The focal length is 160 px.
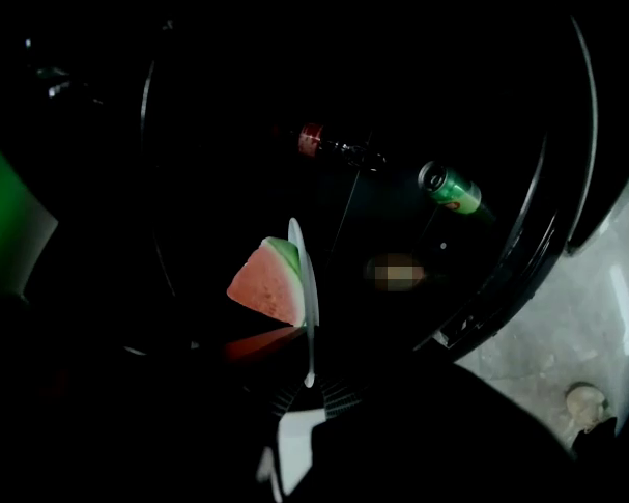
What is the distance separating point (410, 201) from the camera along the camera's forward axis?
0.265 meters

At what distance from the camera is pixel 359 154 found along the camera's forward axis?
20.2 cm

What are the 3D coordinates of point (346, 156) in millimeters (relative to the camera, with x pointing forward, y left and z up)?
(206, -47, 140)

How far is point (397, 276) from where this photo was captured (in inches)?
11.13

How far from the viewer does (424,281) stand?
0.305 metres

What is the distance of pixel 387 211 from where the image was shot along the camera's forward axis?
0.282 meters

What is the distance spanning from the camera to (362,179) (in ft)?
0.804

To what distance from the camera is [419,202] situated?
265 mm

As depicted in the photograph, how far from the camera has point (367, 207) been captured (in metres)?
0.281

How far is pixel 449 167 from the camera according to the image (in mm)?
160
